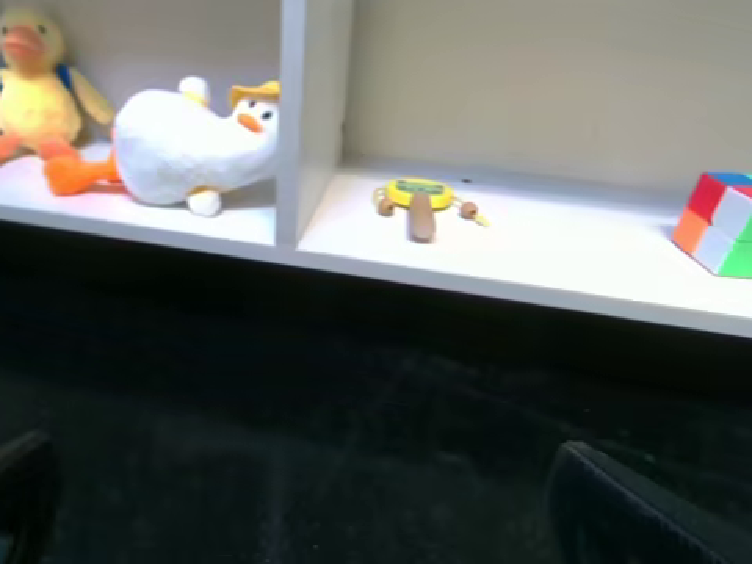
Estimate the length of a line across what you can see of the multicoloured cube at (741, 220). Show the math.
Actual size ≈ 6.4 cm
Opposite edges: (738, 276), (744, 176)
Apparent size = sqrt((744 - 738)^2 + (276 - 176)^2) = 100 px
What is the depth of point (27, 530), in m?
0.087
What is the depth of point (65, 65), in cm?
43.8
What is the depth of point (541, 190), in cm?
42.9
